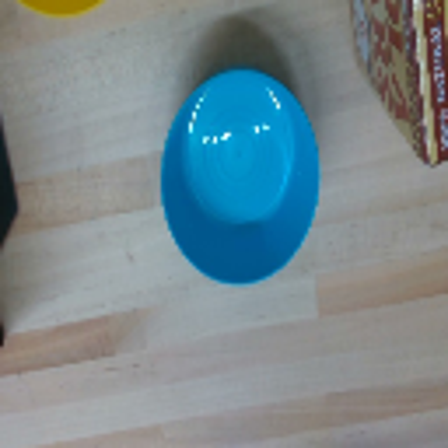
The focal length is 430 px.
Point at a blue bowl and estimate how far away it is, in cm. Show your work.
Pixel: (243, 176)
Endpoints: (162, 176), (316, 176)
Apparent size = 316 − 162 = 154 px
True size ≈ 12.0 cm
Distance from the camera = focal length × true size / apparent size = 430 × 12.0 / 154 = 33.5 cm
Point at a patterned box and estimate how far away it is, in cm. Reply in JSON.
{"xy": [407, 71], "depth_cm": 23.0}
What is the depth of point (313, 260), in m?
0.394
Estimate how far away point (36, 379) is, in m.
0.441
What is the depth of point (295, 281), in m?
0.402
